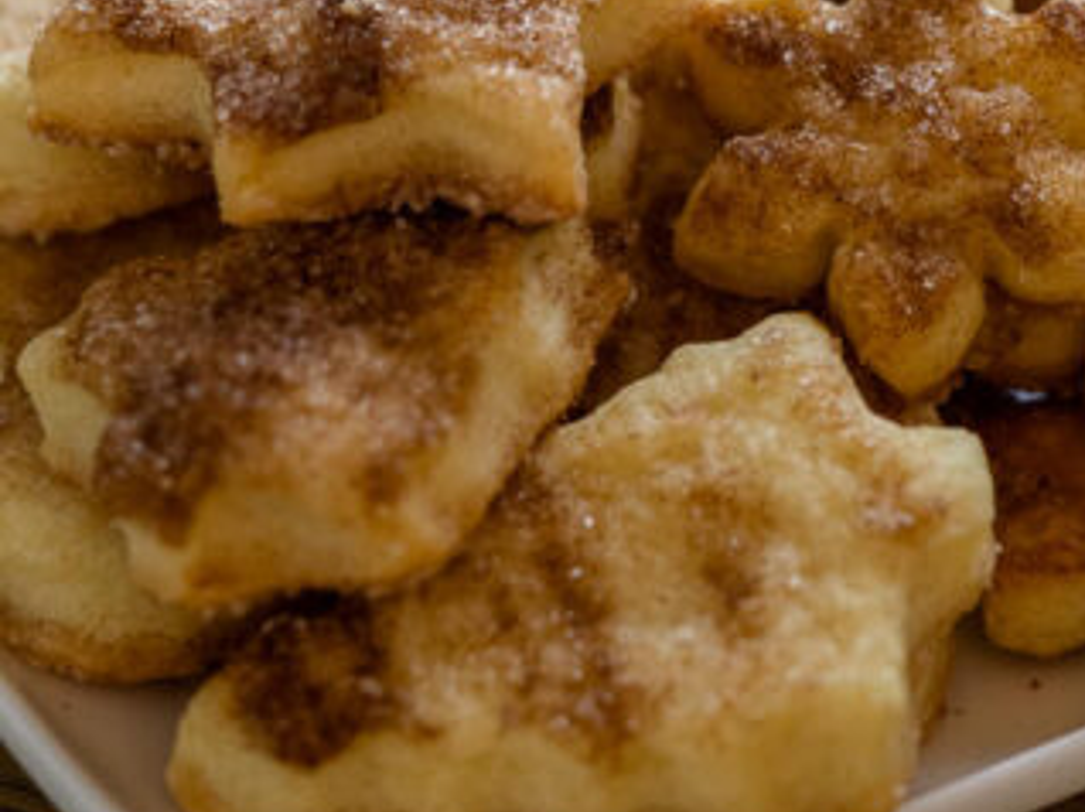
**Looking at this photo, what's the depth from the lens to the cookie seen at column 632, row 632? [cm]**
49.5 centimeters.

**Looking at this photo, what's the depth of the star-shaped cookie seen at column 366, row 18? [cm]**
50.3 centimeters.

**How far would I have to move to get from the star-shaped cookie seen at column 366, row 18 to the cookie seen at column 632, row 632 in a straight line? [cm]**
6.2 centimeters.

